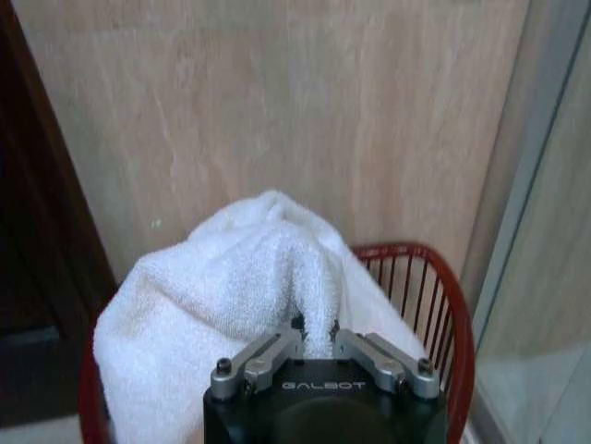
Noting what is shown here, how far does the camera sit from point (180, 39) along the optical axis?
291mm

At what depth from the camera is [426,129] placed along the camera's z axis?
0.36 metres

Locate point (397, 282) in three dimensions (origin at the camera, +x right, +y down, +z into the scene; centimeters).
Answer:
(13.6, 5.9, 40.8)

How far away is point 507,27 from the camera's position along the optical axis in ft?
1.06

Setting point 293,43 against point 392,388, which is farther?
point 293,43

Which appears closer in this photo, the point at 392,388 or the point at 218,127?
the point at 392,388

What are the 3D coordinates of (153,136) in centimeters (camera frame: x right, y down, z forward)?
(-16.0, -7.4, 32.7)

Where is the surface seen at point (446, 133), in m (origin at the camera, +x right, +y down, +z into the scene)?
(0.184, -0.085, 0.367)

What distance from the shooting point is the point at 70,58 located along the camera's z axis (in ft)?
0.94

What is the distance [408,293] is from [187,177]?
30.6 centimetres

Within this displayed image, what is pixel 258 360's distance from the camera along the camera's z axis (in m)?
0.14

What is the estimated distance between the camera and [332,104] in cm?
33.7

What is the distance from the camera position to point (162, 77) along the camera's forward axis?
0.30 metres

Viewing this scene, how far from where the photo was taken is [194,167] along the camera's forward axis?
0.35m

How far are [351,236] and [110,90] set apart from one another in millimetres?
310

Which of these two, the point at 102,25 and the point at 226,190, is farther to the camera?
the point at 226,190

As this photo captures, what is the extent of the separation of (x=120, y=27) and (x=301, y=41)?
0.17 m

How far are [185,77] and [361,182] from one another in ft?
0.74

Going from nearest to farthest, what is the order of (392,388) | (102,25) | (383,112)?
(392,388)
(102,25)
(383,112)

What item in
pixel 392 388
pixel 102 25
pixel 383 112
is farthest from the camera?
pixel 383 112

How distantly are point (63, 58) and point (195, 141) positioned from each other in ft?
0.43

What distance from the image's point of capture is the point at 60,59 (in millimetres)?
286

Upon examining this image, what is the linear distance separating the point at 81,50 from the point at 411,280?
0.42m
